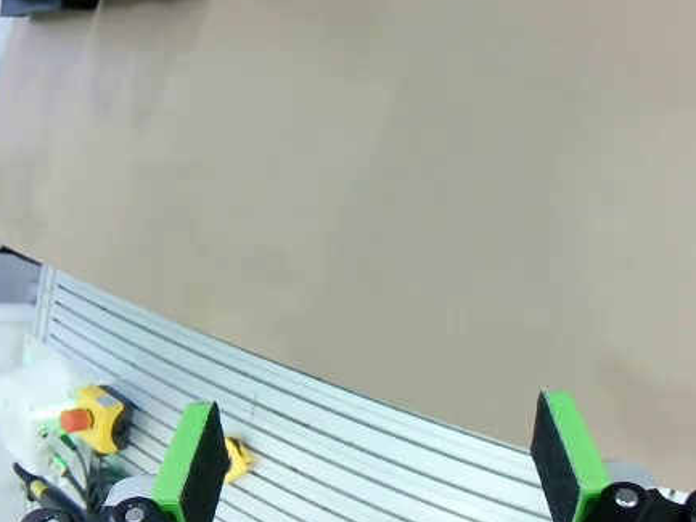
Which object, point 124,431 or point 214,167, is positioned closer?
point 214,167

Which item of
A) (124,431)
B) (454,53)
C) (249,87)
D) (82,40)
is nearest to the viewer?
(454,53)

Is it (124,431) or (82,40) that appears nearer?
(82,40)

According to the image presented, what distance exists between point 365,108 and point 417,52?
0.067 m

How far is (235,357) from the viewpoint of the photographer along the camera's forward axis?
73.0cm

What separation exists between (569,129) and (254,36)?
33.3 cm

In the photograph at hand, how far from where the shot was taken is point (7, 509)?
1.887m

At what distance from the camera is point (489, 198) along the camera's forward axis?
44.4 centimetres

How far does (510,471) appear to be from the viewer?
1.813 feet

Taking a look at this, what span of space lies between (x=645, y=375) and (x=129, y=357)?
70.8cm

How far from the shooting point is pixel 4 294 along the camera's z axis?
260.5 cm

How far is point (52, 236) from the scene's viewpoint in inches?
28.46

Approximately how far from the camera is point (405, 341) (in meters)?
0.473

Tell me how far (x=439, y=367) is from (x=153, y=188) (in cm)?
37.4

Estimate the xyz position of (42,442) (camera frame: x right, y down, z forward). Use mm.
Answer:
(-490, 292, 818)

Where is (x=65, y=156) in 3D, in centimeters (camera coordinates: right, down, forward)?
(-38.4, -13.8, 71.9)

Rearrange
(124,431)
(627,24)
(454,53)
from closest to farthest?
(627,24)
(454,53)
(124,431)

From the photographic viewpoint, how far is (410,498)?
60.4cm

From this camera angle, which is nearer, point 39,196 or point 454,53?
point 454,53

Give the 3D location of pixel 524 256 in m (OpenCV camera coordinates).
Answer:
(0.134, -0.003, 0.428)

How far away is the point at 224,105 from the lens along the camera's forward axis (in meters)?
0.580

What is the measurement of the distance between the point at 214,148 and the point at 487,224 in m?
0.296

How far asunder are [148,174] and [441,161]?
34.4cm
